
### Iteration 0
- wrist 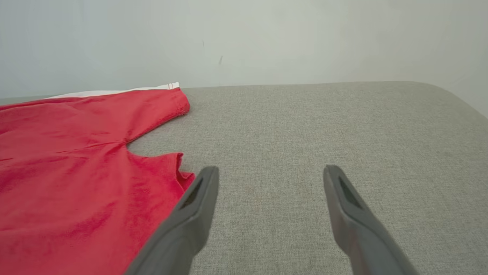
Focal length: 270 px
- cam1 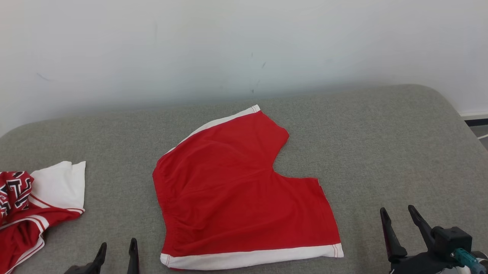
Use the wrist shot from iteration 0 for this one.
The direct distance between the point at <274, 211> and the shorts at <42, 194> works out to 205 millimeters.

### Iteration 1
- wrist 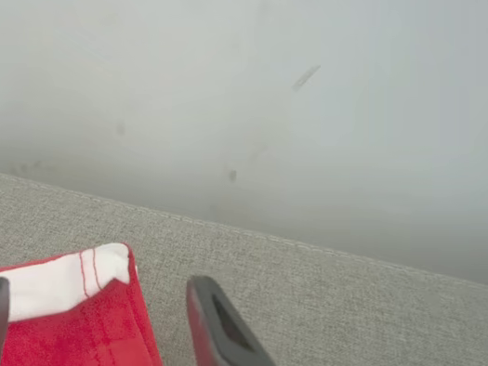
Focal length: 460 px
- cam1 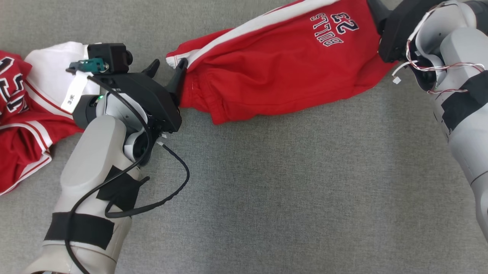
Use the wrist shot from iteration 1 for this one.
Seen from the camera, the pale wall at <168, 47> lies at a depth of 278 millimeters.
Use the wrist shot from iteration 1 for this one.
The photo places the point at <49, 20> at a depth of 276 millimeters.
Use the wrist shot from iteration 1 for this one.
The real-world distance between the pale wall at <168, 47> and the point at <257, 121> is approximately 72 millimeters.
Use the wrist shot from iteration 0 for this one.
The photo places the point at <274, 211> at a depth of 217 millimeters.
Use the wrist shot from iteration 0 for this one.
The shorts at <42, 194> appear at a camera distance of 249 millimeters.
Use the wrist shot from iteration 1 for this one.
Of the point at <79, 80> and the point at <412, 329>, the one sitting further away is the point at <79, 80>.
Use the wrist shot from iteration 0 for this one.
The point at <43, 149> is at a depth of 300 millimeters.
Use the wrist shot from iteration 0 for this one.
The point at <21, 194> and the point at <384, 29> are 626 millimeters apart.
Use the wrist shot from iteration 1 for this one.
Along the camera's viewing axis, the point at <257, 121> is 304 millimeters out.
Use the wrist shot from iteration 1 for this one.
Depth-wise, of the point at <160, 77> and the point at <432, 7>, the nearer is the point at <432, 7>.
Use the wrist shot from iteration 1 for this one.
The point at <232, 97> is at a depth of 295 millimeters.
